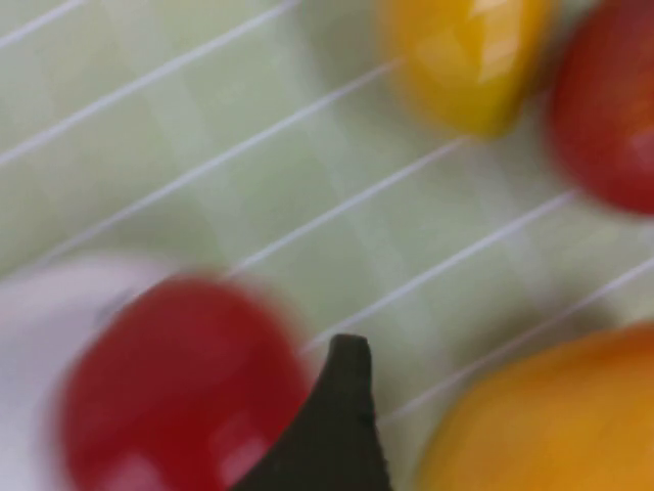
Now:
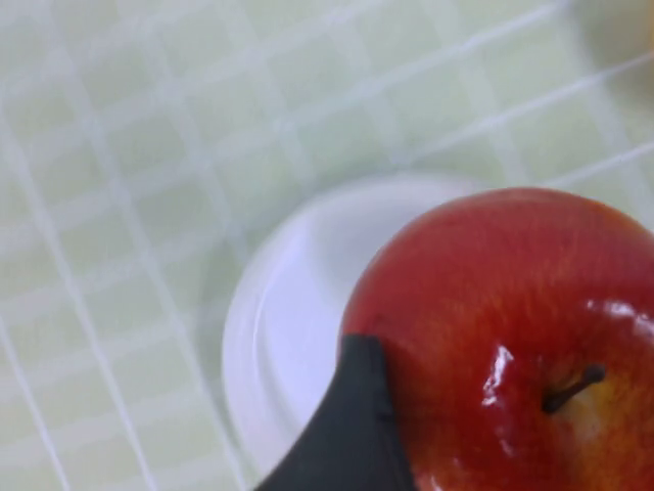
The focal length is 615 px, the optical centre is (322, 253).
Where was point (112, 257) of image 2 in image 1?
out of view
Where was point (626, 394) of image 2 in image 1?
out of view
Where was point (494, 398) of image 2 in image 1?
out of view
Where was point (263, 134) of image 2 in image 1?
out of view
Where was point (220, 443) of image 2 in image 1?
out of view
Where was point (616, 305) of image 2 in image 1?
out of view
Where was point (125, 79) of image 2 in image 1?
out of view
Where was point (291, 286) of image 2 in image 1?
out of view
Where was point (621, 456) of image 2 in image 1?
out of view
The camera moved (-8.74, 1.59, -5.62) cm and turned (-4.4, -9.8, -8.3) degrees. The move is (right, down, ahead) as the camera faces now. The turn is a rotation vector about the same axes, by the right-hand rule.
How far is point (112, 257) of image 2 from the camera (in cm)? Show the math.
Same point in image 1: out of view, so can't triangulate
Depth by eye: about 33.6 cm
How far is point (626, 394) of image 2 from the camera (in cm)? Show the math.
Same point in image 1: out of view, so can't triangulate
Depth by eye: about 9.9 cm
